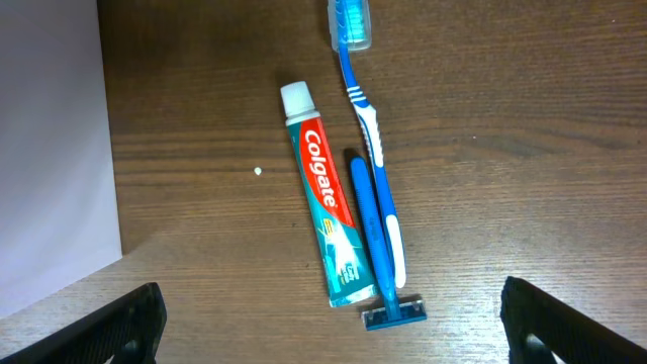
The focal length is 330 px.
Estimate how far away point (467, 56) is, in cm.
20.0
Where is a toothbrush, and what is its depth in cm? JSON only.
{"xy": [356, 38], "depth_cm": 19.2}
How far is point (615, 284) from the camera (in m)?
0.208
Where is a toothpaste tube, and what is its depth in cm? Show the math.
Pixel: (349, 274)
Edges: (301, 82), (354, 301)
Size in pixels = √((354 - 301)² + (301 - 82)²) = 225 px
Actual size ≈ 14.1 cm
Depth = focal length · actual size / size in pixels = 330 · 14.1 / 225 = 20.7 cm
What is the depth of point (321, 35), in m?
0.206
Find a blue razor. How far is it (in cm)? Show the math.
Pixel: (396, 313)
Edges: (362, 157), (396, 325)
Size in pixels = √((396 - 362)² + (325 - 157)²) = 171 px
Actual size ≈ 11.2 cm
Depth = focal length · actual size / size in pixels = 330 · 11.2 / 171 = 21.6 cm
